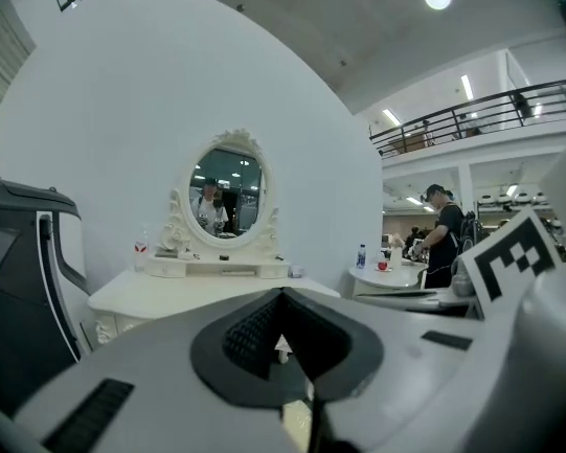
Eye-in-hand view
checking depth order, point (355,264) or point (270,259) nearer the camera? Answer in JSON.
Answer: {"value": "point (270,259)"}
From where the camera stands, is point (319,120) or point (207,279) closer? Answer in JSON.
Answer: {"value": "point (207,279)"}
Pick the farther one: point (295,91) or point (374,95). Answer in JSON.
Answer: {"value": "point (374,95)"}
Taking 30 cm as the threshold, is point (163,104) beyond it from the camera? Answer in JSON.
Answer: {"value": true}
Can you measure point (207,279) to point (295,91) (centimeters)? Roughly is fine. Answer in JSON.
Answer: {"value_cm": 147}
What's the straight distance from point (355,264) over to point (374,95) (centimeters)? Roughly is fine. Answer in JSON.
Answer: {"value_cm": 408}
